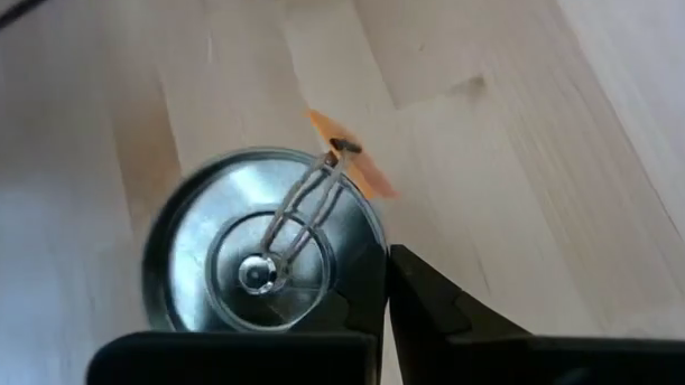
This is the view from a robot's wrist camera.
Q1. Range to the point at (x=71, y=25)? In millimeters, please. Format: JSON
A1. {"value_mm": 260}

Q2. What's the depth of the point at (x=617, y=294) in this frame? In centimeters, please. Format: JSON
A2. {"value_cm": 15.1}

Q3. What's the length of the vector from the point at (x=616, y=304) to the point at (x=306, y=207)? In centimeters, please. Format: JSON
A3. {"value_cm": 13.8}

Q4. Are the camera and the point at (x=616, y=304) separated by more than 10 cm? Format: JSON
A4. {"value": true}

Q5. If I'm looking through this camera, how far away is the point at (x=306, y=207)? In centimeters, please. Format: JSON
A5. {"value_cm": 12.8}

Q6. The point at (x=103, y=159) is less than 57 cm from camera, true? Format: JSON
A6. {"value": true}

